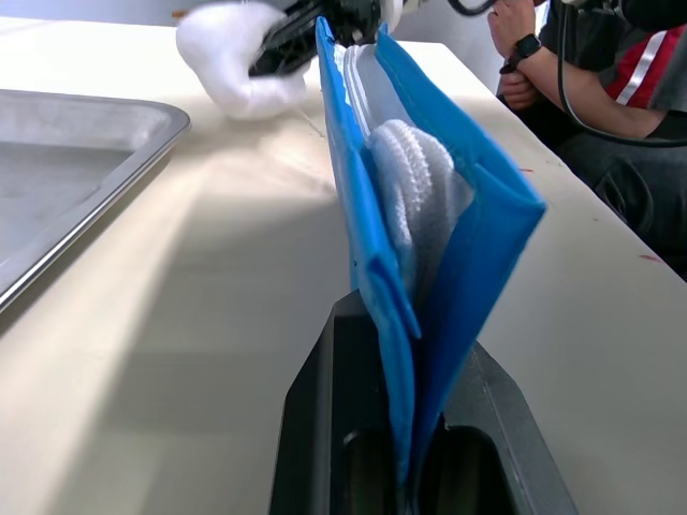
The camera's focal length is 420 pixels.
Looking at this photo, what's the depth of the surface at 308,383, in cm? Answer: 6.4 centimetres.
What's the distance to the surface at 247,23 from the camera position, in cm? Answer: 23.1 centimetres.
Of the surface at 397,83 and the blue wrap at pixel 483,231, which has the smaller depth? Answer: The blue wrap at pixel 483,231.
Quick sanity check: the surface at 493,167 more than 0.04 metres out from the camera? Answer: Yes.
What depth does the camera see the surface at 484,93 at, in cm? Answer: 42.5 centimetres.
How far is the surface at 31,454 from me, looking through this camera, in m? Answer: 0.109 metres.
